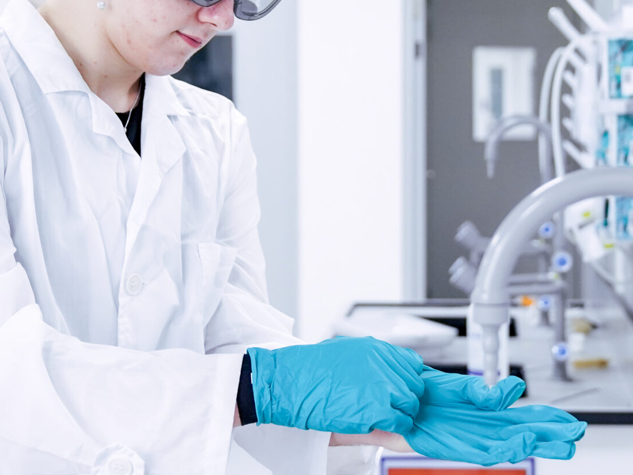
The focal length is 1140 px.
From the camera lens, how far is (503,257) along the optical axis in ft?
3.63

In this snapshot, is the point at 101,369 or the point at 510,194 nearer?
the point at 101,369

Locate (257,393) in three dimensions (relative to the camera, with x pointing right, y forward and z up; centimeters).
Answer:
(-6, 110, -15)

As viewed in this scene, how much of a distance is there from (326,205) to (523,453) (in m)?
3.27

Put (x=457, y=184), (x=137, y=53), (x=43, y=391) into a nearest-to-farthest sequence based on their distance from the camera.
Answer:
(x=43, y=391), (x=137, y=53), (x=457, y=184)

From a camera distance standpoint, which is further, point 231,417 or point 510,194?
point 510,194

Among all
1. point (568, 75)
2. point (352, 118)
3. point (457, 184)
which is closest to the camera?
point (568, 75)

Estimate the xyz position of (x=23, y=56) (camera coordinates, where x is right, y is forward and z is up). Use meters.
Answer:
(-0.34, 1.28, 0.21)

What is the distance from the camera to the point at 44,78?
1268mm

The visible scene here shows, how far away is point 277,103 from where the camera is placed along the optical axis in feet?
14.6

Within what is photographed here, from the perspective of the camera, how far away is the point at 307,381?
3.56ft

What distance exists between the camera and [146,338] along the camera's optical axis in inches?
50.1

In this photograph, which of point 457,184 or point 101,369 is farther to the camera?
point 457,184

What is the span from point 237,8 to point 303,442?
509mm

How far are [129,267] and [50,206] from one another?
0.37ft

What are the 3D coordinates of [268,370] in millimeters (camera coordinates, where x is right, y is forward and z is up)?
(-47, 1102, -127)

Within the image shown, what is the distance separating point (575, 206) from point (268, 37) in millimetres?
1881

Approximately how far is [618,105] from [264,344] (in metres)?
1.29

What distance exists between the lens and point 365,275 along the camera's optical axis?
4.34m

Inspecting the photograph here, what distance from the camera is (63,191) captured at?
1.26 metres

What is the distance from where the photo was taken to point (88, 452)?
3.32 feet

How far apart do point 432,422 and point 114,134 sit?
0.49 metres

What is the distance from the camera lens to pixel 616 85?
2.44 m
